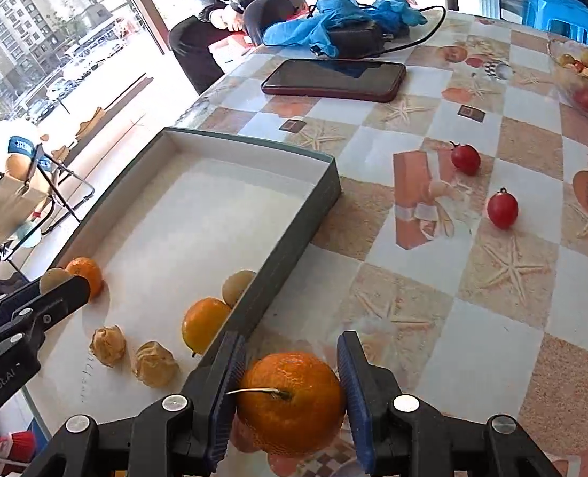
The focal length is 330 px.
What distance is point 281,107 from the camera at? Use millimeters.
It's 341 millimetres away.
How much is the distance from point 140,16 to point 281,107? Use millimeters.
approx 1952 millimetres
What's the depth of point 140,16 in this frame? Use millimeters.
About 1531 millimetres.
Say which is more distant from the camera: point 429,50 or point 384,391.
Point 429,50 is more distant.
What is the true 3D distance from point 245,1 to point 304,296? Use millimeters.
1267 millimetres or so.
Looking from the camera, how much further away is point 245,1 than point 304,296? Use millimeters.
It's 813 millimetres farther away.
How far does point 393,453 lie from the point of view of this shot? Use millimeters.
The depth is 61 millimetres.
